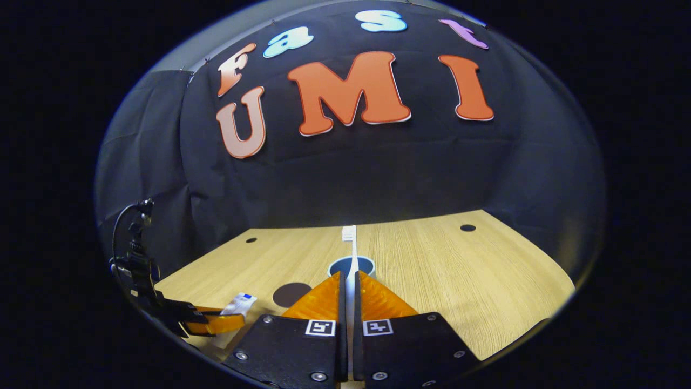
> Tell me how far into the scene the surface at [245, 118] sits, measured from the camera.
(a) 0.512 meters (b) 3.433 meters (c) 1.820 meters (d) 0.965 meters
a
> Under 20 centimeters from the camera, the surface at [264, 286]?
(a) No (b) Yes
a
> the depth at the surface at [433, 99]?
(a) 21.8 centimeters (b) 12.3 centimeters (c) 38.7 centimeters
c
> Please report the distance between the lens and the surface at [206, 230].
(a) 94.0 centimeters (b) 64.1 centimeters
b
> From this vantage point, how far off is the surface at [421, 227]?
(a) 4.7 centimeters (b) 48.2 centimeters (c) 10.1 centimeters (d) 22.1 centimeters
b
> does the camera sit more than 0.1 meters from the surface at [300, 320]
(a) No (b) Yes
a
